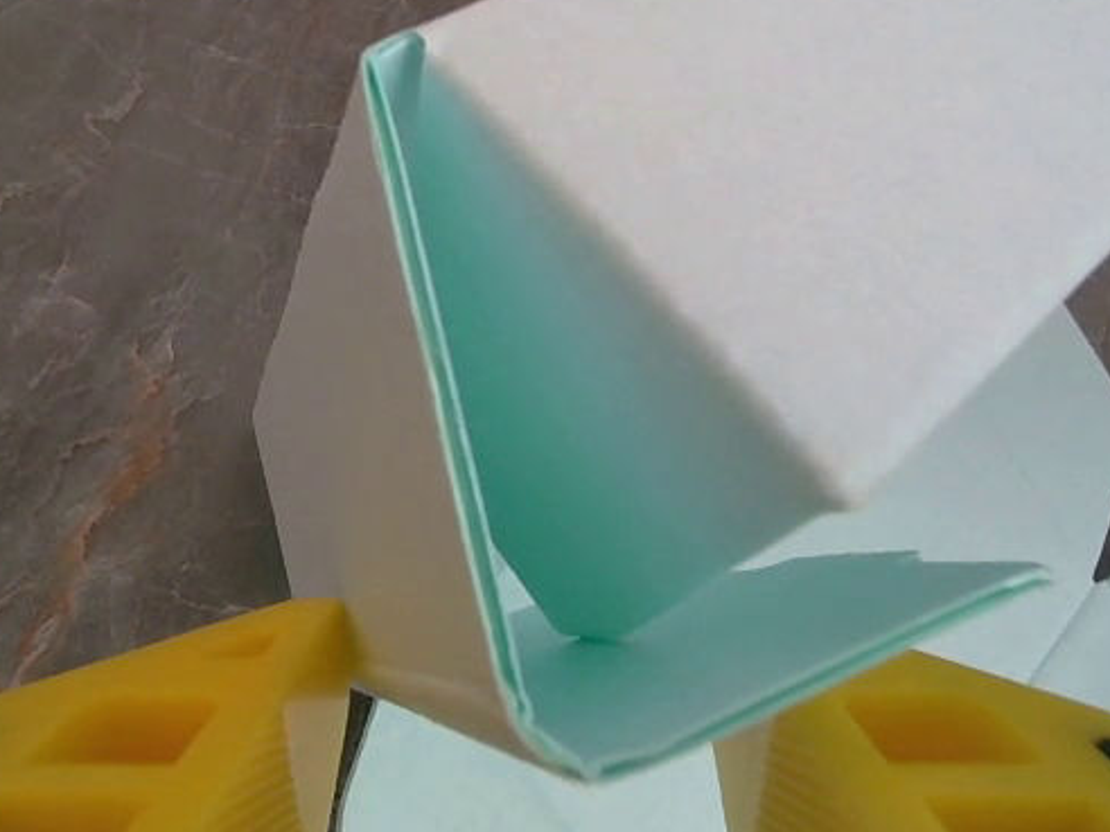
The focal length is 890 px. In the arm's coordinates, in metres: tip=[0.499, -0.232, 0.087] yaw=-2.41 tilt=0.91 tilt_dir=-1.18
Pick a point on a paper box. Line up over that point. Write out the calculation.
Paper box: at (820, 107)
Spot straight below the gripper: (525, 639)
Offset right in the image ~ 0.000 m
Offset up in the image ~ 0.033 m
Image right, in the arm's axes = (cos(yaw), sin(yaw)) = (cos(-2.41), sin(-2.41)) = (-0.744, -0.668)
Image up, in the arm's axes = (-sin(yaw), cos(yaw)) = (0.668, -0.744)
Move = offset right * image right + offset up * image up = 0.000 * (-0.744, -0.668) + 0.033 * (0.668, -0.744) = (0.022, -0.025) m
Target = tip + move = (0.499, -0.232) + (0.022, -0.025) = (0.521, -0.257) m
Length of the move = sqrt(0.022**2 + (-0.025)**2) = 0.033 m
Lined up to begin with (within 0.02 m)? 0.033 >= 0.02, so no
